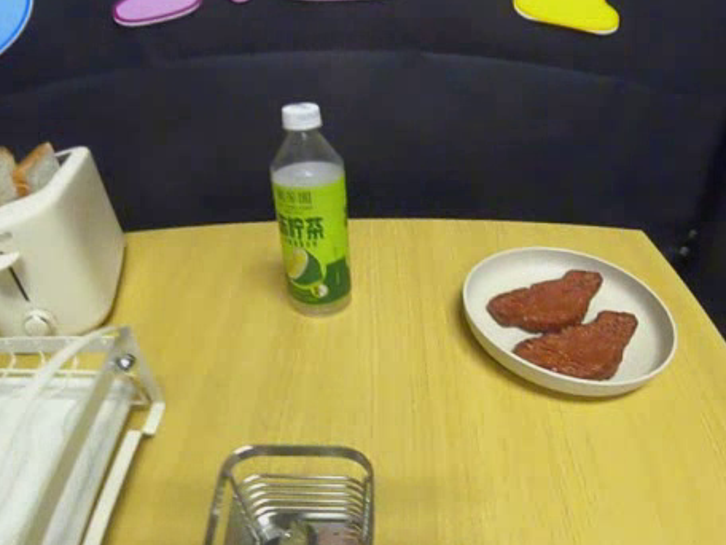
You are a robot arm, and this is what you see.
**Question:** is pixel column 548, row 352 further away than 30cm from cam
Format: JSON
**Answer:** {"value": true}

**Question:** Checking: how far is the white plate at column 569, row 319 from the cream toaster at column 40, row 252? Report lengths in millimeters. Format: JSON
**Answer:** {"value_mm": 495}

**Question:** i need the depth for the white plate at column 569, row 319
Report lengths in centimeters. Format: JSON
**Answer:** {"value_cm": 47.0}

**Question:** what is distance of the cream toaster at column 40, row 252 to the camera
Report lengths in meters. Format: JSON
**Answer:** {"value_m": 0.413}

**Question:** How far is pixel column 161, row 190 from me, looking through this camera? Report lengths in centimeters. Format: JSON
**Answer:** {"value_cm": 73.2}

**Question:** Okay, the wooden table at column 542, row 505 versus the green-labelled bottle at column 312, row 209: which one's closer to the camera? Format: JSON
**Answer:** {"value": "wooden table"}

